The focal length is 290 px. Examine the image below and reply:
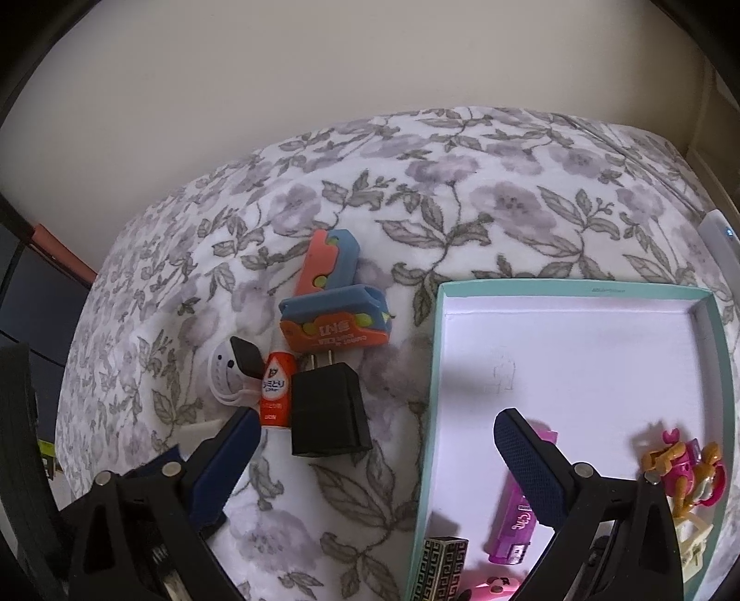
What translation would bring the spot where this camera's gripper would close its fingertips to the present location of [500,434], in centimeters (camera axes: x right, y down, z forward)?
(4.9, 0.7, -2.8)

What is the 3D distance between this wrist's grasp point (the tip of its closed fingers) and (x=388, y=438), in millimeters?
47

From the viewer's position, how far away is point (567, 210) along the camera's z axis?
0.619 feet

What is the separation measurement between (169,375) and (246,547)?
0.19 meters

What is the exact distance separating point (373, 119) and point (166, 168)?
0.47 metres

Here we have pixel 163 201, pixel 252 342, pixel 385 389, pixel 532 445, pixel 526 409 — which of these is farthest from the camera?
pixel 163 201

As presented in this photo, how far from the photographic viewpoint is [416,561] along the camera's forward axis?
0.350 ft

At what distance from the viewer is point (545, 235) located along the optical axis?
0.19 meters

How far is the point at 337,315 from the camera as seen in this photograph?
17.2 cm

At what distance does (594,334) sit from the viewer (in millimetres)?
146

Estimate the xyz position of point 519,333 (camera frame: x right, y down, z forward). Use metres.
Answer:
(0.091, 0.005, 0.163)

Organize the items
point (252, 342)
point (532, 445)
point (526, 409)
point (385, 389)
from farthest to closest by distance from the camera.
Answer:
1. point (252, 342)
2. point (385, 389)
3. point (526, 409)
4. point (532, 445)

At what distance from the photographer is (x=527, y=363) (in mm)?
155

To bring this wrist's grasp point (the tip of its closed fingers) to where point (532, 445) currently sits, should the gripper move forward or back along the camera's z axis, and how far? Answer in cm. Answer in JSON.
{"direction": "back", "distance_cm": 5.3}

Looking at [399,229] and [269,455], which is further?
[399,229]

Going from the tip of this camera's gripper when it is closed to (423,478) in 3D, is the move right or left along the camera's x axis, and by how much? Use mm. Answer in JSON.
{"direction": "right", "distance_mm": 22}

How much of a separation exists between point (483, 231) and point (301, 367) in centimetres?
17.2

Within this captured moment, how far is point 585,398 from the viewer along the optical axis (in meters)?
0.13

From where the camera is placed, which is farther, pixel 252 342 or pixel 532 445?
pixel 252 342

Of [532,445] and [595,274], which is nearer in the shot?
[532,445]

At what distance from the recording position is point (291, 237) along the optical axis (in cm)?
25.7

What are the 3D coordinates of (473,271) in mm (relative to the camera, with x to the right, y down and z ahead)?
(70, -39, 192)

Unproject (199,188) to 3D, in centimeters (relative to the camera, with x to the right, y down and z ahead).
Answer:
(-32.4, -25.3, 40.8)

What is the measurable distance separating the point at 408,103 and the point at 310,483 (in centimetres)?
44.7

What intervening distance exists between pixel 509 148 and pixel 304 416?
31.2 cm

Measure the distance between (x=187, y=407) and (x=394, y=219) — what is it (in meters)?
0.25

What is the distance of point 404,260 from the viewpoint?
0.691 ft
